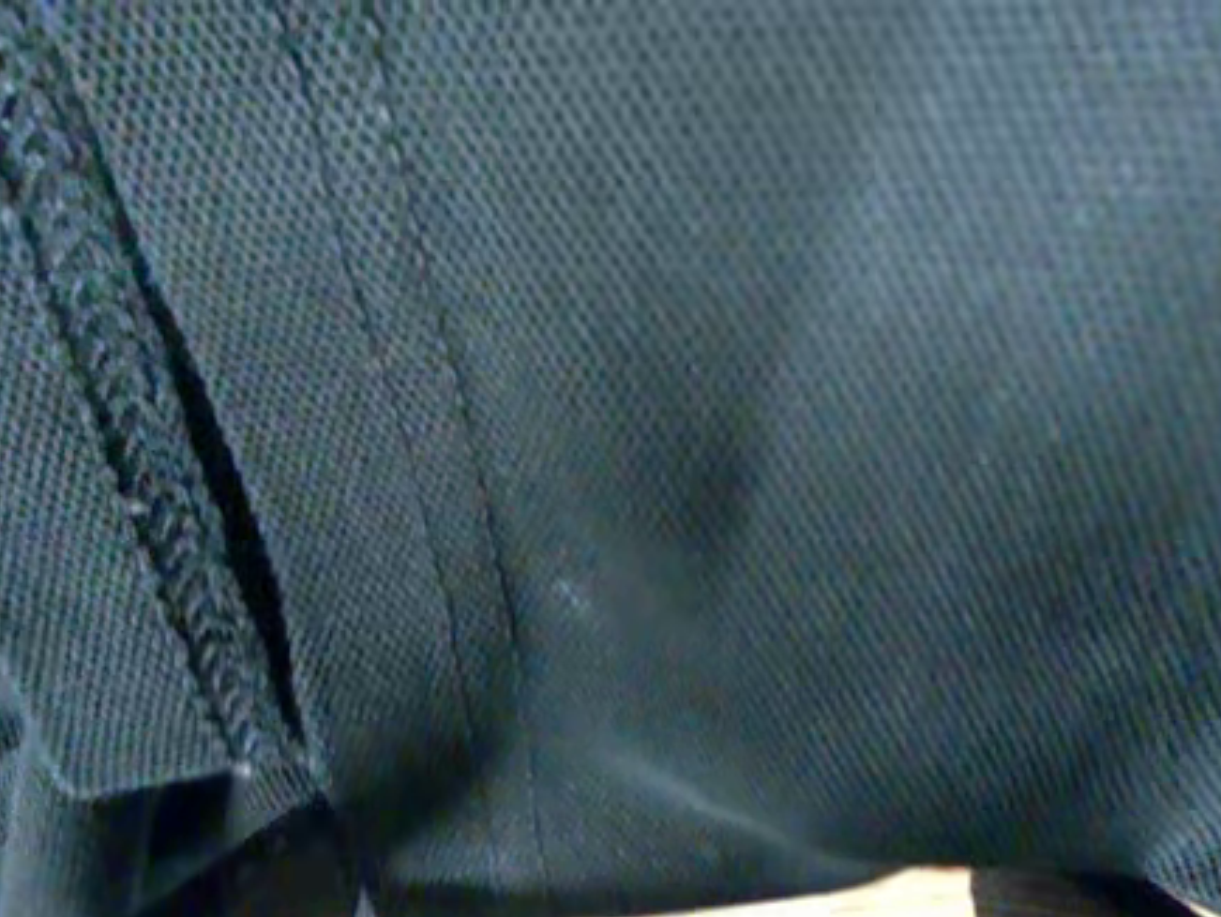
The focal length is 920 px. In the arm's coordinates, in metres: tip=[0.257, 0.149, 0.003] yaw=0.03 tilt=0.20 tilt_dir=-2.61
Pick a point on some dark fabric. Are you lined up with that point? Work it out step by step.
Dark fabric: pixel (772, 448)
Spot straight below the gripper: (683, 839)
Offset right in the picture ≈ 0.007 m
Offset up in the picture ≈ 0.048 m
Picture right, in the arm's axes = (cos(yaw), sin(yaw)) = (cos(0.03), sin(0.03)) = (1.000, 0.030)
Picture up, in the arm's axes = (-sin(yaw), cos(yaw)) = (-0.030, 1.000)
Move = offset right × picture right + offset up × picture up = 0.007 × (1.000, 0.030) + 0.048 × (-0.030, 1.000) = (0.006, 0.048) m
Target = tip + move = (0.257, 0.149) + (0.006, 0.048) = (0.263, 0.197) m
Length of the move = √(0.006² + 0.048²) = 0.048 m
Lined up (within 0.02 m)? 0.048 ≥ 0.02, so no
